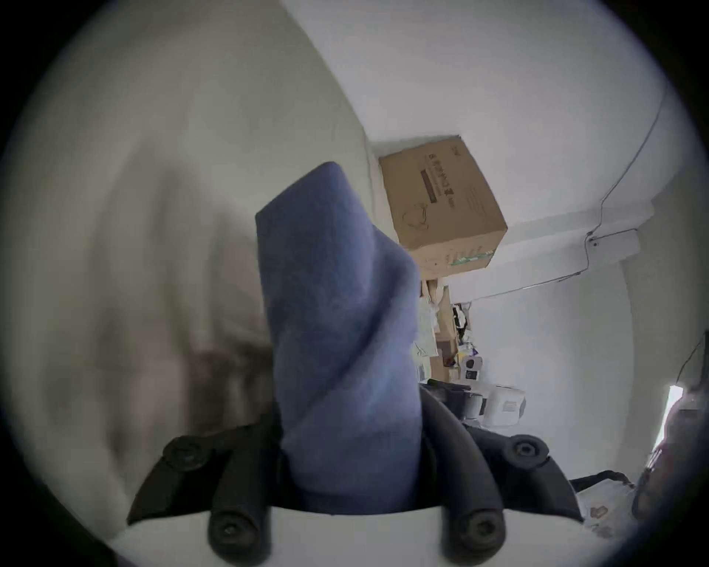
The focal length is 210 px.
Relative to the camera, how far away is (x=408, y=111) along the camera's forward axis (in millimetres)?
760

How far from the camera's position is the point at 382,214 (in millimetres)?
659

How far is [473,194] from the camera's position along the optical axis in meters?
0.809

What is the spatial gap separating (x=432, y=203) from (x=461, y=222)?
6.32 inches

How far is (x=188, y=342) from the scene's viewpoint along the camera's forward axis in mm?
81

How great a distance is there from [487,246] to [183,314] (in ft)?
3.659

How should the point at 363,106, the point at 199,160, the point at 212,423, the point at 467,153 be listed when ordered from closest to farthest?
the point at 212,423 < the point at 199,160 < the point at 363,106 < the point at 467,153

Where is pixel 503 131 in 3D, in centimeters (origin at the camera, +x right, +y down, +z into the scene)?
(87.5, -89.9, 80.3)

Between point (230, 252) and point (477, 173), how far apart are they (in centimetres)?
110.5

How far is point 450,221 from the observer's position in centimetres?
83.6

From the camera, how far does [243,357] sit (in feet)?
0.364

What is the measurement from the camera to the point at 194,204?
0.096 metres

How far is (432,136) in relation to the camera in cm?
91.5

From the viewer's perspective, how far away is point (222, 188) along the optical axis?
0.382ft

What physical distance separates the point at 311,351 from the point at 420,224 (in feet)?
3.063

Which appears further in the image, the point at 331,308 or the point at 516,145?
the point at 516,145

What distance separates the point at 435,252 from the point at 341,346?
955 mm

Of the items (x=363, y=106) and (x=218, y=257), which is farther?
(x=363, y=106)

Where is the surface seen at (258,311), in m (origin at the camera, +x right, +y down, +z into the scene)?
(-0.065, 0.018, 0.131)

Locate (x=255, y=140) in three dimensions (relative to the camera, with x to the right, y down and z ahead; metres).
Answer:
(-0.093, -0.136, 0.153)

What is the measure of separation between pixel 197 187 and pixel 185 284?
0.062 m

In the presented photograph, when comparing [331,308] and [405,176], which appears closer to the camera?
[331,308]

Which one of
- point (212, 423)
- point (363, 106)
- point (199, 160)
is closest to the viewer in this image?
point (212, 423)
